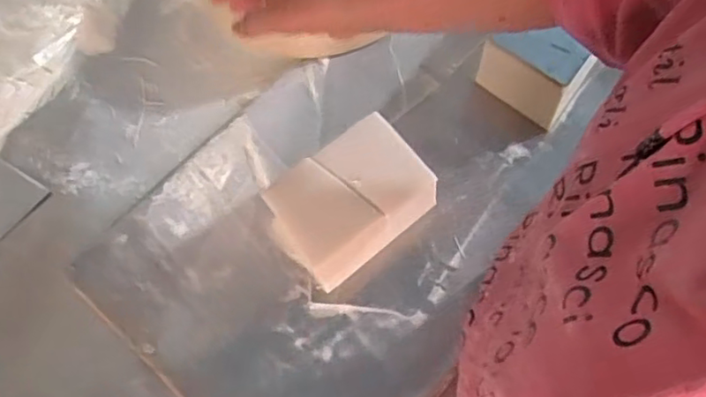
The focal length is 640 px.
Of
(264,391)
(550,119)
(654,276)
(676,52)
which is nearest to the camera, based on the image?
(654,276)

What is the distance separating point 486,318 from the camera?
1.308ft

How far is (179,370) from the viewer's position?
0.588 metres

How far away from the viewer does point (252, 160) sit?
2.286 feet

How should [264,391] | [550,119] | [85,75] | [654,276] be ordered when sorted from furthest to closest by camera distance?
1. [85,75]
2. [550,119]
3. [264,391]
4. [654,276]

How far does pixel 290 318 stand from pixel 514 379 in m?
0.325

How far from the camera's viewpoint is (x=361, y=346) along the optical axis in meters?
0.592

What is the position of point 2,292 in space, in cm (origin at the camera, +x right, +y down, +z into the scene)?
(-35.5, 9.5, 64.3)

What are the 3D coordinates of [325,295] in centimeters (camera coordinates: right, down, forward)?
(-2.7, 9.4, 61.6)

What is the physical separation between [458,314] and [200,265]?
258 mm

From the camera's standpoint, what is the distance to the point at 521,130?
693 mm

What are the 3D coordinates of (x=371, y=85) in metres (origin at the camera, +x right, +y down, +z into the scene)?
(0.021, -0.131, 0.732)

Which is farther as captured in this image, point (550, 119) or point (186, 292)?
point (550, 119)

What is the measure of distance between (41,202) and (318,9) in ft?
1.304

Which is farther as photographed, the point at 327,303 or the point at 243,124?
the point at 243,124

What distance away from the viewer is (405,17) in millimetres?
516

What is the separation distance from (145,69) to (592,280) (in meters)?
0.648

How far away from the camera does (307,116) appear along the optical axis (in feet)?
2.367

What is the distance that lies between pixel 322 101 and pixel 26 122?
0.353 metres

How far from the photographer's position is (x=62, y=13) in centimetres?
78.3

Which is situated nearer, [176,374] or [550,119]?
[176,374]

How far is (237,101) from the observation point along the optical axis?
760 millimetres

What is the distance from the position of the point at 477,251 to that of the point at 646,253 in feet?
1.195
